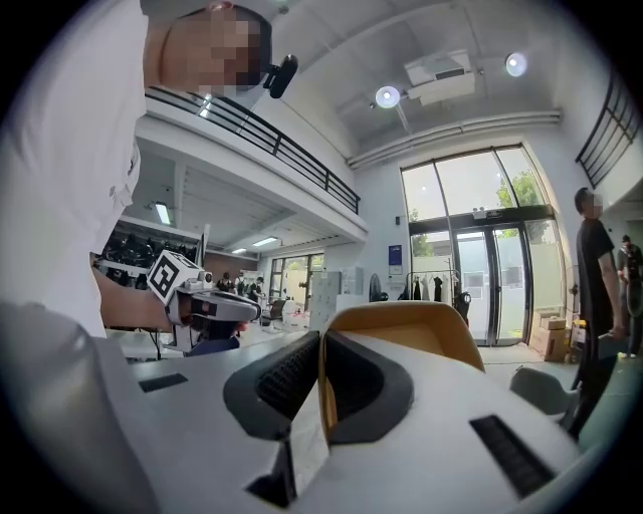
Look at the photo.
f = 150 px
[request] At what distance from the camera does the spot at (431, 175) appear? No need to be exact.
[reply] 2.99 metres.
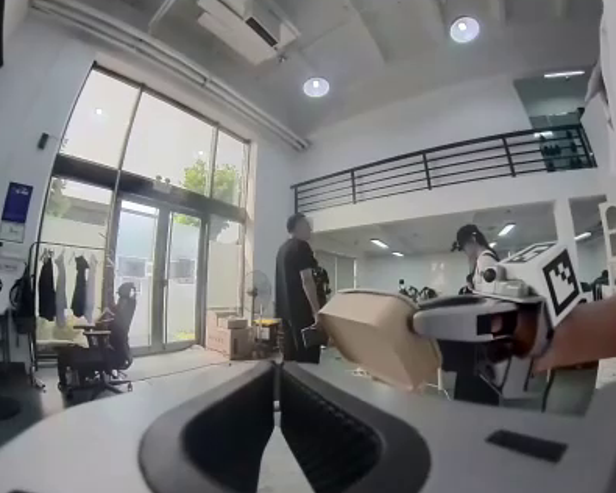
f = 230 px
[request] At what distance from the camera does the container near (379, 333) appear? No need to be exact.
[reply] 0.23 metres.
